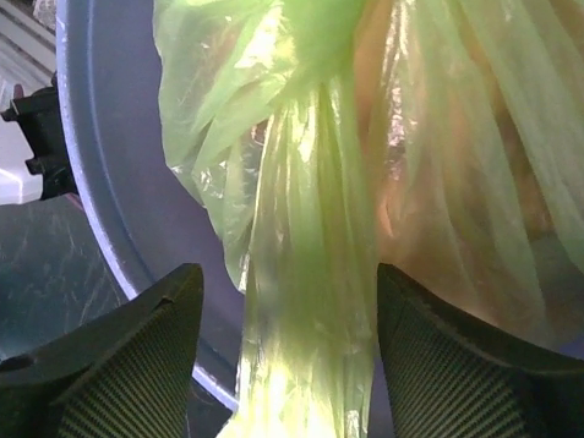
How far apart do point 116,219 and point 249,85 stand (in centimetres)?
8.4

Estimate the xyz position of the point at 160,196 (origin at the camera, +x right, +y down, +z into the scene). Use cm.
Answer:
(-5.3, -0.9, 19.0)

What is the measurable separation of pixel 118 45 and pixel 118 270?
0.087 m

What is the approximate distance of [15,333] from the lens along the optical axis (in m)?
0.695

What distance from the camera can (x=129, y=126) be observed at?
18.7 cm

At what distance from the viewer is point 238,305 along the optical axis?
0.601 ft

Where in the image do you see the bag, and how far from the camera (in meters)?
[304,341], 0.135 meters

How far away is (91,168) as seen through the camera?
0.574 feet

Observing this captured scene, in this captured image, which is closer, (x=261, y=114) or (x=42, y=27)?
(x=261, y=114)

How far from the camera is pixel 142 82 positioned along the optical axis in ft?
0.629

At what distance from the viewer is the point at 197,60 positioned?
0.430ft

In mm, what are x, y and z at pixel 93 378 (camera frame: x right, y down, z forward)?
(-28, 23, 67)

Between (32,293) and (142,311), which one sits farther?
(32,293)

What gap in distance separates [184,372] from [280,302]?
0.105 feet

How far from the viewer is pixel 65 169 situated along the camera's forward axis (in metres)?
0.372

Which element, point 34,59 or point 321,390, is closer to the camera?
point 321,390

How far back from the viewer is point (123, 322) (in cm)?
9.5

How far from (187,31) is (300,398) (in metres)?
0.107
